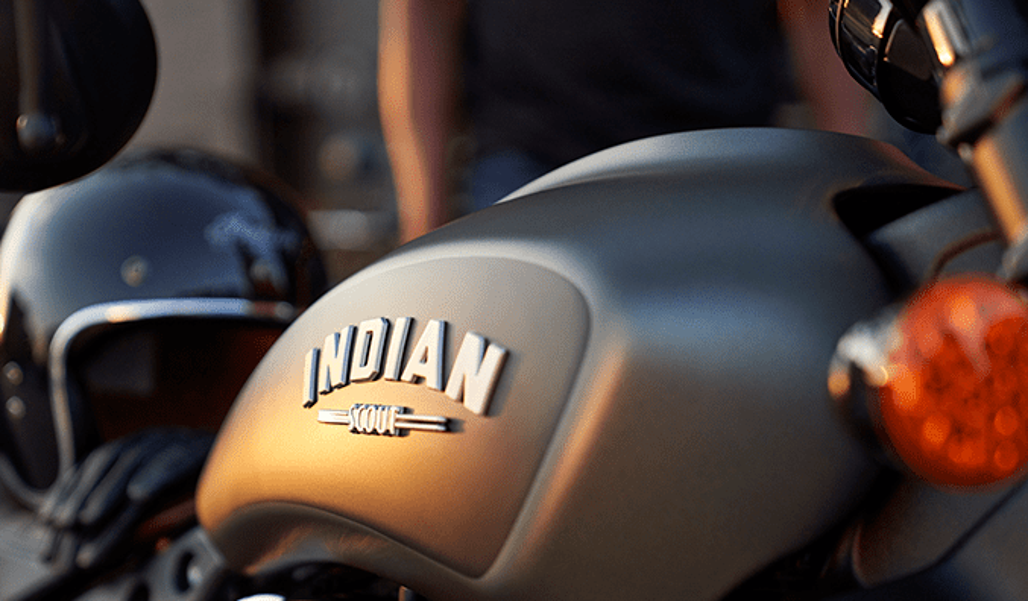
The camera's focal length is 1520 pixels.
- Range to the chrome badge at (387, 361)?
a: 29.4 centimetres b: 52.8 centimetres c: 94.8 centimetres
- c: 94.8 centimetres
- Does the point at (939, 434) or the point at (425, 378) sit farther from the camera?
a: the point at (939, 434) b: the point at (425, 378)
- b: the point at (425, 378)
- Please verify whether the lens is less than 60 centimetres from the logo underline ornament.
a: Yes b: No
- b: No
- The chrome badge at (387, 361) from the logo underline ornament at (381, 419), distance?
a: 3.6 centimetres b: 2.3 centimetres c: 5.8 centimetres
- a: 3.6 centimetres
